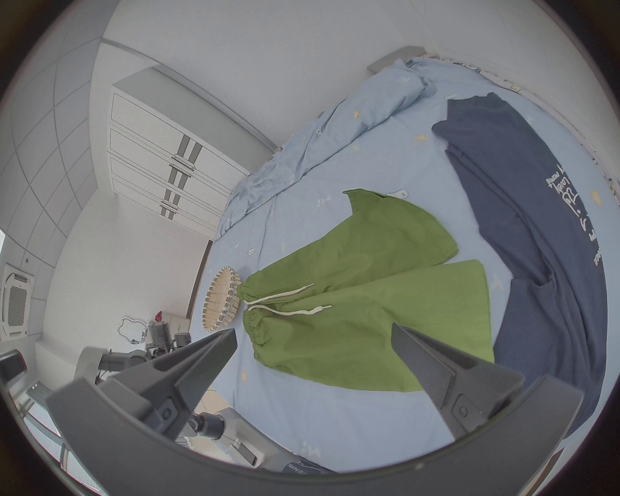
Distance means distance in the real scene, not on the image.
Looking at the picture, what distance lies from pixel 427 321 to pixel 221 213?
206.6cm

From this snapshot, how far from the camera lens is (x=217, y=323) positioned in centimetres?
51.3

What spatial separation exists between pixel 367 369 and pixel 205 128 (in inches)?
67.29

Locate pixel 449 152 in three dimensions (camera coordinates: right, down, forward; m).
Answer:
(0.307, -0.210, 0.266)

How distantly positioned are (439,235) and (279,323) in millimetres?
364

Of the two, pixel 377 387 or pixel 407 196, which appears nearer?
pixel 377 387

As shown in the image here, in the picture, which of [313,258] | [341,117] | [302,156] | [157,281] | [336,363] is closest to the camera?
[336,363]

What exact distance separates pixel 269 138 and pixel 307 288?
171.9cm

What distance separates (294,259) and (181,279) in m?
2.98

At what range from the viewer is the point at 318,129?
624 millimetres

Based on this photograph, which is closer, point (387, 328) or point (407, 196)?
point (387, 328)

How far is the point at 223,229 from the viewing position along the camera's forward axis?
1189mm

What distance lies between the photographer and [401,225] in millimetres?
297

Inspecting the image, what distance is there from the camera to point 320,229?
0.46 metres

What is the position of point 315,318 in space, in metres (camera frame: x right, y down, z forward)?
(0.014, 0.144, 0.325)

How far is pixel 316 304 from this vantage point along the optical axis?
1.008 ft

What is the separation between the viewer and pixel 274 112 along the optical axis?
4.169ft

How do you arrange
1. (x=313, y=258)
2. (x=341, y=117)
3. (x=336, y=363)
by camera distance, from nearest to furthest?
(x=336, y=363)
(x=313, y=258)
(x=341, y=117)

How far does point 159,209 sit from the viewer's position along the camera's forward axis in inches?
67.27

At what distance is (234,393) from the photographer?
415 mm

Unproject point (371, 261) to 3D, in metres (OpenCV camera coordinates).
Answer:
(0.121, 0.026, 0.310)

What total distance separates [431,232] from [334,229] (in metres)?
0.22

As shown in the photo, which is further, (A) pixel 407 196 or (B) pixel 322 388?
(A) pixel 407 196
